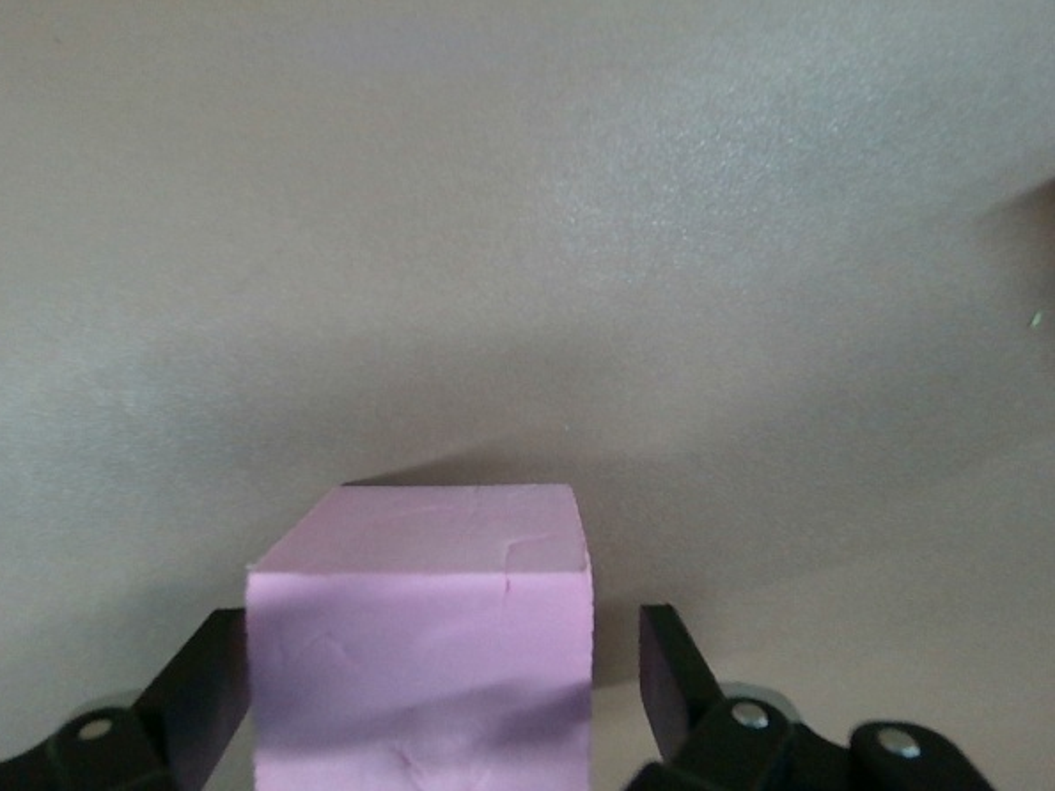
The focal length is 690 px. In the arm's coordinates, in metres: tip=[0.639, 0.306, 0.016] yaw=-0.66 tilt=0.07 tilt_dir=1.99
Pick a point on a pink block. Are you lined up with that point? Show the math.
Pink block: pixel (422, 614)
Going straight down, the gripper lands at: (446, 618)
Error right in the picture: about 0.001 m
Error up in the picture: about 0.023 m
Picture right, in the arm's axes = (cos(yaw), sin(yaw)) = (cos(-0.66), sin(-0.66)) = (0.790, -0.613)
Picture up, in the arm's axes = (-sin(yaw), cos(yaw)) = (0.613, 0.790)
Move = error right * picture right + error up * picture up = 0.001 * (0.790, -0.613) + 0.023 * (0.613, 0.790) = (0.015, 0.018) m
New position = tip + move = (0.639, 0.306) + (0.015, 0.018) = (0.654, 0.324) m
Length of the move = sqrt(0.015^2 + 0.018^2) = 0.023 m
Lined up (within 0.02 m)? 0.023 >= 0.02, so no
